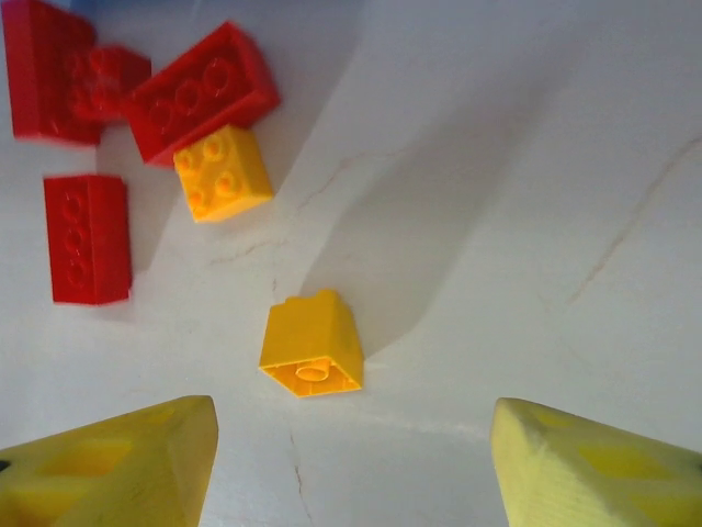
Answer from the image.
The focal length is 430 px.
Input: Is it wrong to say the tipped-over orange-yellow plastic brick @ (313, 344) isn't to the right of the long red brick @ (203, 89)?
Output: yes
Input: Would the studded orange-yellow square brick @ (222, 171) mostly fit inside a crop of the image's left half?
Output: yes
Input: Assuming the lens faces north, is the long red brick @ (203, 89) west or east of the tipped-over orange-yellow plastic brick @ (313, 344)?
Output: west
